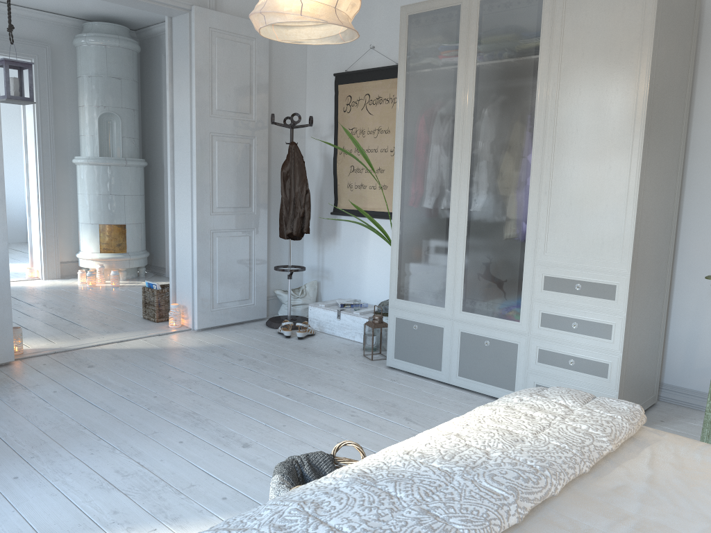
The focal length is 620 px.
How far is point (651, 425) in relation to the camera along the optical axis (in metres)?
3.08

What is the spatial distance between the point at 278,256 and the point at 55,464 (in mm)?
2987

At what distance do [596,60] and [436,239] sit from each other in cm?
358

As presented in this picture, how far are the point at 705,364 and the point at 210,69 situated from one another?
3721 mm

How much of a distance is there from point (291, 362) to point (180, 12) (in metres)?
2.60

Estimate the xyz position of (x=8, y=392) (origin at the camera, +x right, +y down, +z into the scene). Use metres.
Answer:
(-1.84, 0.61, 3.27)

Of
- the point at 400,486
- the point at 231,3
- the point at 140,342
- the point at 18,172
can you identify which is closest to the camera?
the point at 400,486

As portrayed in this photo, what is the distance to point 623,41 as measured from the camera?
9.05ft

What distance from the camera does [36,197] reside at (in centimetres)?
664

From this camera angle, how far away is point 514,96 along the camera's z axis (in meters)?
6.12

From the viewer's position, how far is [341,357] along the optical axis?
4.12 m

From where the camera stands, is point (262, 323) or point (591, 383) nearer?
point (591, 383)

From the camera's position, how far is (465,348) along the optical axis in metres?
3.49

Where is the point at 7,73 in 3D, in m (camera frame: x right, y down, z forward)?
(-2.70, -1.59, 4.79)

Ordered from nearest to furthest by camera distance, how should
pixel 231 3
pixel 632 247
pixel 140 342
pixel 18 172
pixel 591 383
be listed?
pixel 632 247, pixel 591 383, pixel 140 342, pixel 231 3, pixel 18 172

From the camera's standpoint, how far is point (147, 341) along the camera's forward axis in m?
4.37

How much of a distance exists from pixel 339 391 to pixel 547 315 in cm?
119

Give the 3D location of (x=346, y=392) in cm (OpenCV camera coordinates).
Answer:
(-5, 64, 342)

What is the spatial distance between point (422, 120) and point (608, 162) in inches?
139

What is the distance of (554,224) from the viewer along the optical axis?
3060 millimetres

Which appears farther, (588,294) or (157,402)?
(157,402)

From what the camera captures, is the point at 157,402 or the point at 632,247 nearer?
the point at 632,247

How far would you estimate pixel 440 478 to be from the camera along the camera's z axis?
1149mm
